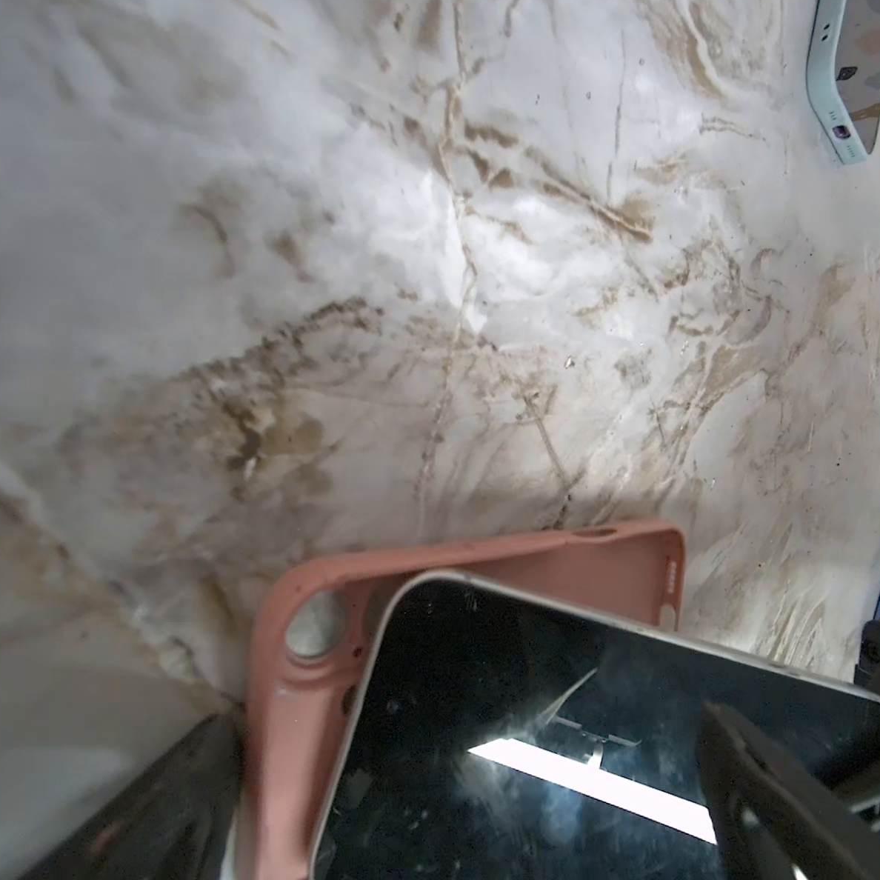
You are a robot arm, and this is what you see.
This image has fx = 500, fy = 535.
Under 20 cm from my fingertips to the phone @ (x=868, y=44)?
no
